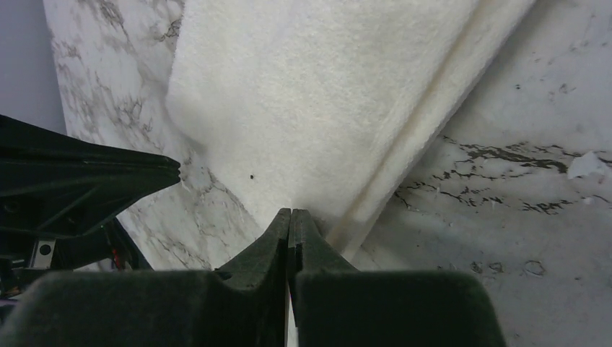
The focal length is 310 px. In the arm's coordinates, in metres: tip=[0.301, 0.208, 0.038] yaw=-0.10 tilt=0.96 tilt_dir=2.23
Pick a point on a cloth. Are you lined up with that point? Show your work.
Cloth: at (320, 84)
Spot straight below the gripper: (327, 202)
Error right in the picture ~ 0.012 m (as if seen from straight overhead; perspective puts the point's pixel left of the landing spot)
Error up in the picture ~ 0.059 m
Picture right, in the arm's axes = (cos(yaw), sin(yaw)) = (cos(-0.10), sin(-0.10)) = (0.995, -0.100)
Picture up, in the arm's axes = (-sin(yaw), cos(yaw)) = (0.100, 0.995)
Move = error right * picture right + error up * picture up = 0.012 * (0.995, -0.100) + 0.059 * (0.100, 0.995) = (0.018, 0.058) m
New position = tip + move = (0.301, 0.208) + (0.018, 0.058) = (0.319, 0.266) m
Length of the move = sqrt(0.018**2 + 0.058**2) = 0.061 m
Lined up (within 0.02 m)? 0.061 >= 0.02, so no
